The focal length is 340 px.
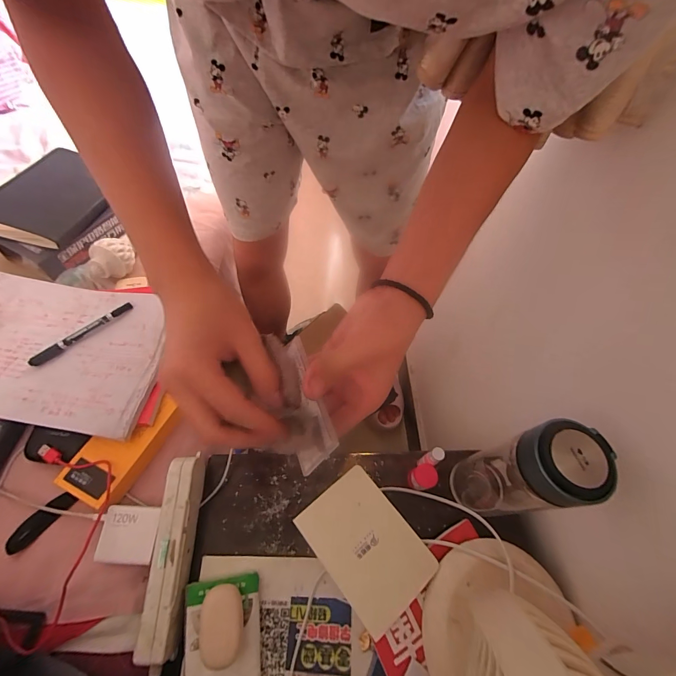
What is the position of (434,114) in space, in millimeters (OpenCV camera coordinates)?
(128, -297, 447)

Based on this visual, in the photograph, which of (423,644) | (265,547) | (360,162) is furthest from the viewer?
(360,162)

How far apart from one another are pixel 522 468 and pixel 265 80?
50.6 centimetres

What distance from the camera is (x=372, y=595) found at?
1.202ft

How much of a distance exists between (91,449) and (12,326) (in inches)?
9.40

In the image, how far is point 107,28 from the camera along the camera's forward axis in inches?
10.78

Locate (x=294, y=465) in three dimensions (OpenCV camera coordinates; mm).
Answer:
(-60, 173, 458)

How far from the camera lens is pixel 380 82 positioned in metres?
0.406

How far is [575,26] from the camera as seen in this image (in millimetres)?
198

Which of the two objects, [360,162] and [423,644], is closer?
[423,644]

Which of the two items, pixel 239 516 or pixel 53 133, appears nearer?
pixel 239 516

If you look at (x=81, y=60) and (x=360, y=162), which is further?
(x=360, y=162)

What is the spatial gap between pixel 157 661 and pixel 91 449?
236 mm

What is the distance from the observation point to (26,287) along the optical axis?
50.8 cm

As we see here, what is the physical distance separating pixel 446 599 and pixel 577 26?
0.495 metres

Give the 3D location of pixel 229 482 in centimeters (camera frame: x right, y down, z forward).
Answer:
(-14.2, 18.9, 43.8)

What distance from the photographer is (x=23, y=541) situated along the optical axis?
38.0 cm

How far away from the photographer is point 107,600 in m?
0.362

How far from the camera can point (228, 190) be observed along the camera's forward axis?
1.663ft

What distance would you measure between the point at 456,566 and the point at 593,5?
488 millimetres

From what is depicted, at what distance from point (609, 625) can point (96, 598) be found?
20.76 inches

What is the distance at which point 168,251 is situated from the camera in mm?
249

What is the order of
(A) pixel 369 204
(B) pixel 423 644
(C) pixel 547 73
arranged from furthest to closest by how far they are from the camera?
1. (A) pixel 369 204
2. (B) pixel 423 644
3. (C) pixel 547 73
